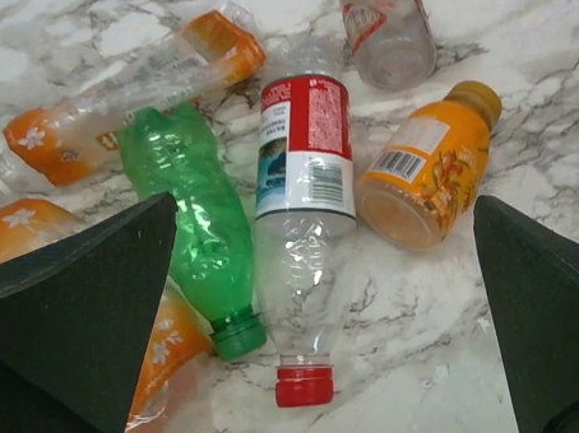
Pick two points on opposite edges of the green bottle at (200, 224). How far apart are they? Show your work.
True size ≈ 15.8 cm
Edge pixels: (150, 109), (254, 348)
Size in the image = √((254 - 150)² + (348 - 109)²) = 261 px
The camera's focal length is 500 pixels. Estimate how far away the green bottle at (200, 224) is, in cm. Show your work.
Depth = focal length · true size / size in the image = 500 · 15.8 / 261 = 30.3 cm
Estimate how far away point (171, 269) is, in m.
0.285
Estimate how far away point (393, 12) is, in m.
0.354
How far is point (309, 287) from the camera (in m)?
0.302
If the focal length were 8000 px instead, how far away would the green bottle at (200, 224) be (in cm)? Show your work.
Depth = focal length · true size / size in the image = 8000 · 15.8 / 261 = 484.3 cm
